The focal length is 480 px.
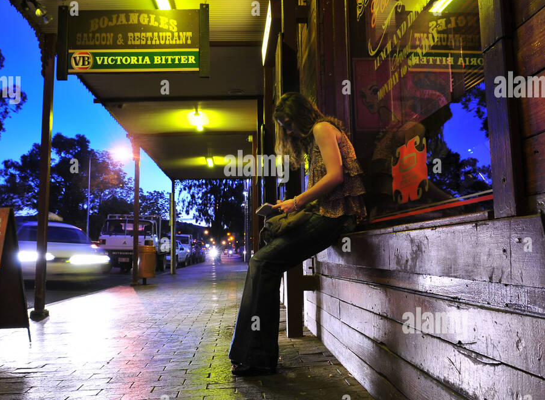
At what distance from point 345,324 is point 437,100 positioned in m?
1.78

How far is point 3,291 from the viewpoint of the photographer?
4380 millimetres

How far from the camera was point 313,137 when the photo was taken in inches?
136

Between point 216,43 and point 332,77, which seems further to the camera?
point 216,43

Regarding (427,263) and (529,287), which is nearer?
(529,287)

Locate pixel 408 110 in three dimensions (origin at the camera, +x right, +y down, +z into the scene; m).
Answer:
(0.96, -0.63, 3.40)

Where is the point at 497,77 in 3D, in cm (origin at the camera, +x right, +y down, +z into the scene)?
(76, -41, 164)

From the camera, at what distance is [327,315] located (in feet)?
14.4

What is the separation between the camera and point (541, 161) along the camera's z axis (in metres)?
1.47

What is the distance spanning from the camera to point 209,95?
951 cm

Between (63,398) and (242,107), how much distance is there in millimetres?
8237

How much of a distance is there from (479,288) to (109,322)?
5.22m

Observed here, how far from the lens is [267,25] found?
5579 mm

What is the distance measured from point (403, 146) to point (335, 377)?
1702mm

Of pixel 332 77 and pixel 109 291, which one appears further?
pixel 109 291

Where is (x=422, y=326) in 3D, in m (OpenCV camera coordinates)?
(0.69, 0.58, 2.23)

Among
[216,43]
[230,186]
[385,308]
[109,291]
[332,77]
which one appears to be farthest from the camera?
[230,186]

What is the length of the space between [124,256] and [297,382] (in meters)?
15.4

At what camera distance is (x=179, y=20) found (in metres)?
5.94

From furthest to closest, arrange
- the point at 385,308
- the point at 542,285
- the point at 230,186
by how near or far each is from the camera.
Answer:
1. the point at 230,186
2. the point at 385,308
3. the point at 542,285

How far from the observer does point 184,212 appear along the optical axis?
4007cm

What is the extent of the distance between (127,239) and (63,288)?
19.9 ft

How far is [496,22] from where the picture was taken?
64.9 inches
